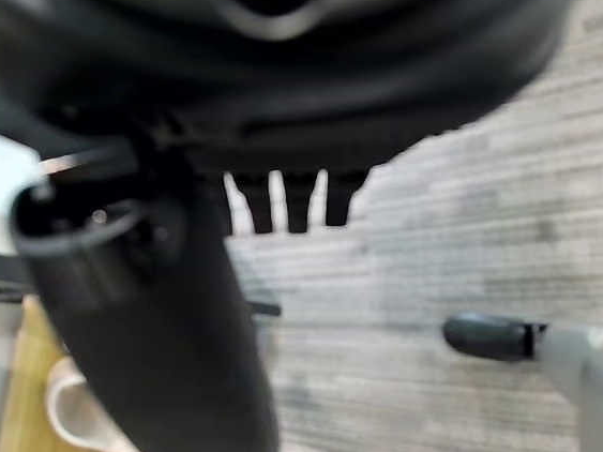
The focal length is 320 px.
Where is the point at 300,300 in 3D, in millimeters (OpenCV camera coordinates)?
(-4, 157, 679)

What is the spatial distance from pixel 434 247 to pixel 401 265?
0.212ft

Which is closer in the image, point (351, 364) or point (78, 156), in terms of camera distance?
point (78, 156)

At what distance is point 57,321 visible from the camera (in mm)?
72

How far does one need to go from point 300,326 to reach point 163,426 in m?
0.596

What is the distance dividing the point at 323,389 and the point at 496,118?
1.913 feet

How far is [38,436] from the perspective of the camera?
456 mm

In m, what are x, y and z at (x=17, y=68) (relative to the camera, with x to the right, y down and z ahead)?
(-0.042, -0.023, 0.047)

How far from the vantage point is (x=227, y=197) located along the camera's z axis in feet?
0.326

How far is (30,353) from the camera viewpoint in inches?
18.66

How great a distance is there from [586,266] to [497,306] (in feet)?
0.430

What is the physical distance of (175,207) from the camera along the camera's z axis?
7.5 cm

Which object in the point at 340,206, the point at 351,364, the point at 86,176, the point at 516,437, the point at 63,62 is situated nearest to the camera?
the point at 63,62

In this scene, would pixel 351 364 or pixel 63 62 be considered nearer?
pixel 63 62

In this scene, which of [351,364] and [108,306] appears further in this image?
[351,364]

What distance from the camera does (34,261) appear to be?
6.6 centimetres

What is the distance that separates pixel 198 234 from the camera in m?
0.080

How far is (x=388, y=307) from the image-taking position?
0.590 meters

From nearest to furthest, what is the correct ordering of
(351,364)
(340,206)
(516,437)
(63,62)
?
1. (63,62)
2. (340,206)
3. (516,437)
4. (351,364)

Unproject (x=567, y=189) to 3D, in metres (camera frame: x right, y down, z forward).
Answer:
(0.407, -0.057, 0.510)

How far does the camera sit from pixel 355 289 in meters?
0.627

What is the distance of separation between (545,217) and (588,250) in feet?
0.230

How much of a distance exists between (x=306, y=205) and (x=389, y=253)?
0.516 metres
